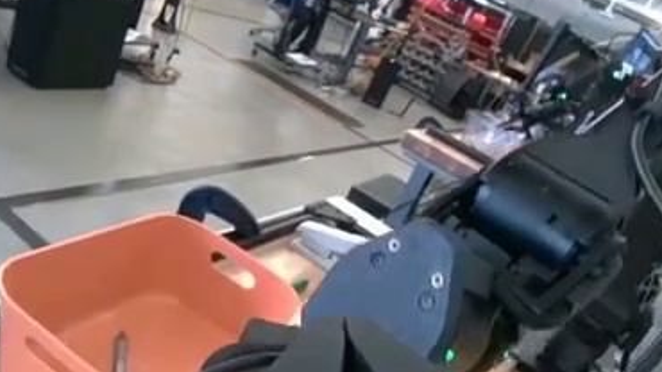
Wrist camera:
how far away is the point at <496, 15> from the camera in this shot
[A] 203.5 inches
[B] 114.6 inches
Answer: A
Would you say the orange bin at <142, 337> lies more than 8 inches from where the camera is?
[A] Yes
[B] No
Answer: A
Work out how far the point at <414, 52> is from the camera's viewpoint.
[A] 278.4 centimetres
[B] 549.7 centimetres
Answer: B
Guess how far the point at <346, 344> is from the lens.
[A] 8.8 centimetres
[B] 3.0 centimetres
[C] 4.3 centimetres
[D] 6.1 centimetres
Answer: A
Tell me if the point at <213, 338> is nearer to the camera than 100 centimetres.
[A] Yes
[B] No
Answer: A
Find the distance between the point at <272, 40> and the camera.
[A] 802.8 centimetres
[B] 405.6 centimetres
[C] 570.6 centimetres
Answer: C
